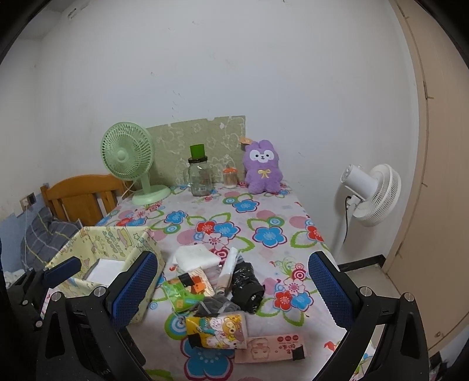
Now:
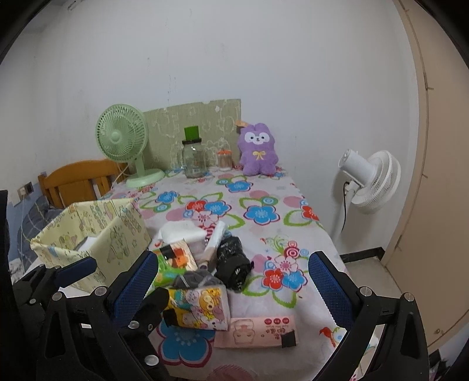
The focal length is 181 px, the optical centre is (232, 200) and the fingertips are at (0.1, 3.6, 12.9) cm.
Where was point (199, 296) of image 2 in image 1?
[222, 323]
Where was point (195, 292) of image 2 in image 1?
[218, 320]
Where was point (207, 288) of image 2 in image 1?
[228, 315]
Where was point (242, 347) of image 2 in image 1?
[259, 361]
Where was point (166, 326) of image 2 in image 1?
[191, 348]
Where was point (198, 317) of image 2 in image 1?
[221, 340]
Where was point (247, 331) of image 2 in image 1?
[263, 348]
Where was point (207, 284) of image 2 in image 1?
[227, 310]
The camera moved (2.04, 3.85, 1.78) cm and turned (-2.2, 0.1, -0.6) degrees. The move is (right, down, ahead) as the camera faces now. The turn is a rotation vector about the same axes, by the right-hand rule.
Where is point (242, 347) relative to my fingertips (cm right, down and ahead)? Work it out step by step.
Same point in image 1: (259, 361)
Lens distortion: too large to triangulate
Estimated depth ~ 14.6 cm
Right of the camera ~ 1.1 cm
Down from the camera ~ 15.6 cm
From the fingertips = (right, down, depth) - fingertips = (1.1, 15.6, 14.6) - (0.1, 3.6, 12.9) = (1.0, 12.0, 1.7) cm
Would closing now pinch that exact spot? no
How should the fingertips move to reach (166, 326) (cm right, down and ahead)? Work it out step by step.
Same point in image 1: (191, 348)
Lens distortion: too large to triangulate
Estimated depth ~ 16.4 cm
Right of the camera ~ -7.7 cm
Down from the camera ~ 14.8 cm
From the fingertips = (right, down, depth) - fingertips = (-7.7, 14.8, 16.4) - (0.1, 3.6, 12.9) = (-7.8, 11.2, 3.5) cm
Would closing now pinch that exact spot? no
